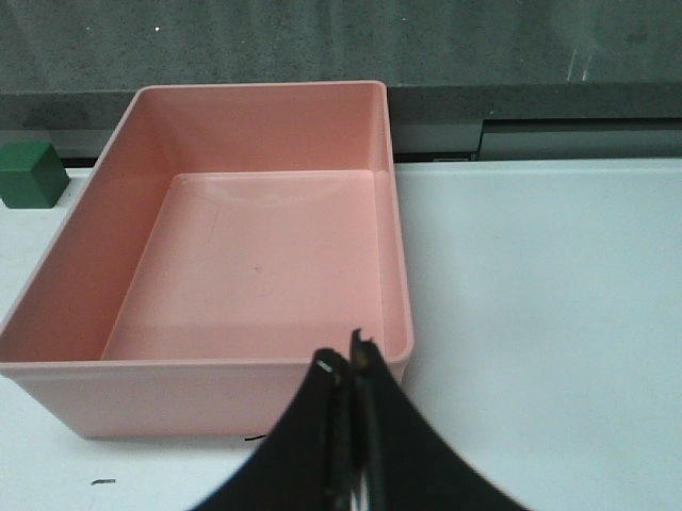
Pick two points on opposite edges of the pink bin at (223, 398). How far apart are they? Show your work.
Actual span ~ 23.7 cm
Edges: (39, 265), (403, 255)
Apparent span = sqrt((403 - 39)**2 + (265 - 255)**2) = 364 px
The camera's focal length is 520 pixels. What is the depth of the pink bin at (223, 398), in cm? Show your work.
Depth = focal length * actual span / apparent span = 520 * 23.7 / 364 = 33.9 cm
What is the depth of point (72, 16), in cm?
67.5
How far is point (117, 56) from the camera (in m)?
0.587
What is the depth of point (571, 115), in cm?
53.7
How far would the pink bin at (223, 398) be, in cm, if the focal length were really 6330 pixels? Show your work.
Depth = focal length * actual span / apparent span = 6330 * 23.7 / 364 = 412.1 cm
